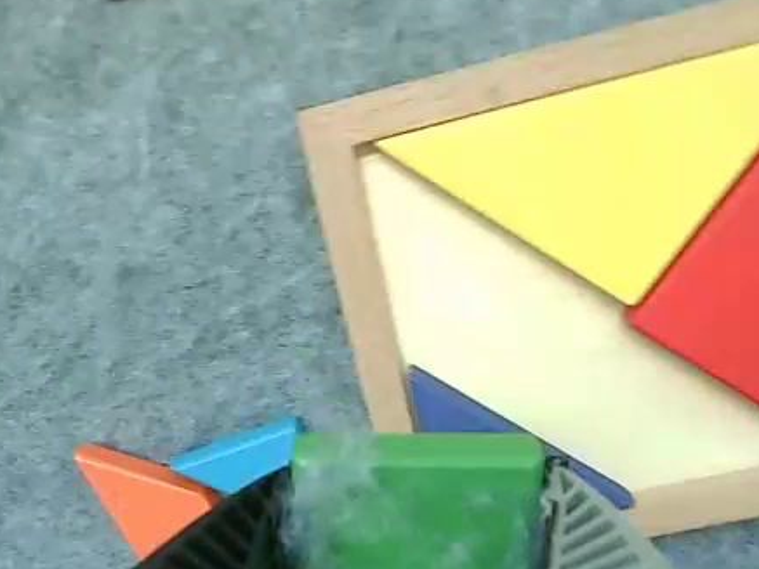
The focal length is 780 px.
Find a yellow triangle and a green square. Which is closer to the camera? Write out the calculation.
Yellow triangle: pixel (607, 172), depth: about 16.7 cm
Green square: pixel (414, 523), depth: about 11.7 cm
Comparison: 11.7 < 16.7
Closer: green square
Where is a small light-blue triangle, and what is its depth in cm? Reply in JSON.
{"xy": [230, 464], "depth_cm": 19.7}
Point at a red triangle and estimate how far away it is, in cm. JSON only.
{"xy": [754, 302], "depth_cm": 17.5}
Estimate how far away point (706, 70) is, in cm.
15.9
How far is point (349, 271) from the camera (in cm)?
17.7
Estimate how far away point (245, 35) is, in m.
0.170
